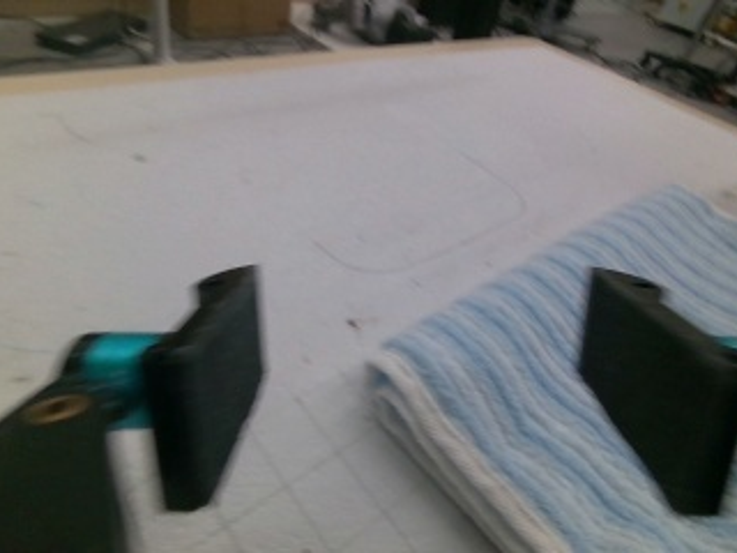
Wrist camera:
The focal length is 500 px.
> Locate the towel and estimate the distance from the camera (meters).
(533, 355), 0.200 metres
